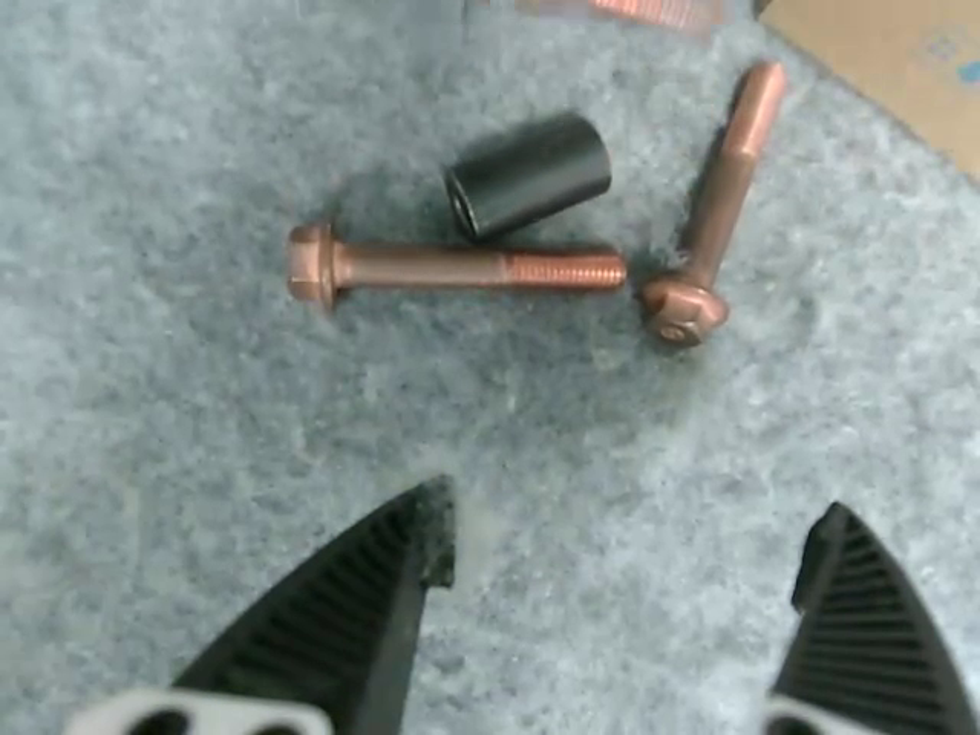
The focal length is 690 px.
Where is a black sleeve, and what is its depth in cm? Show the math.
Pixel: (529, 172)
Opposite edges: (450, 204), (604, 143)
Size in the image = sqrt((604 - 450)**2 + (204 - 143)**2) = 166 px
True size ~ 3.7 cm
Distance = focal length * true size / size in the image = 690 * 3.7 / 166 = 15.4 cm
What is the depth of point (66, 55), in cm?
15.5
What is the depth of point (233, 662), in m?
0.081
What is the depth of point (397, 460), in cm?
15.3
